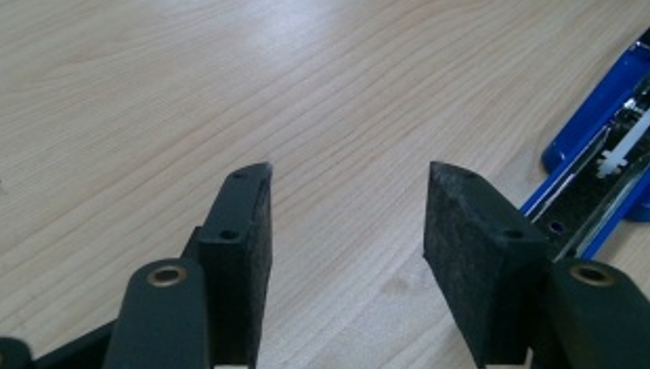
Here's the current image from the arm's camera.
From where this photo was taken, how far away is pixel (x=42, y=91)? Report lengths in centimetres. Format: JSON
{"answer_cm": 25.1}
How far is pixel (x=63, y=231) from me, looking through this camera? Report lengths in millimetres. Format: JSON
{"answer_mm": 197}
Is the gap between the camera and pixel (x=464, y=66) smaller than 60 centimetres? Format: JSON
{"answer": true}
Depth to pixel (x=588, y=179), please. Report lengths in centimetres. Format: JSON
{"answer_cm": 16.3}
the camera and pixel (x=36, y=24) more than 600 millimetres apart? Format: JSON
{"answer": false}
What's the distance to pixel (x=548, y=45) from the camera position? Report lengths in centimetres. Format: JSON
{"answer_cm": 25.5}
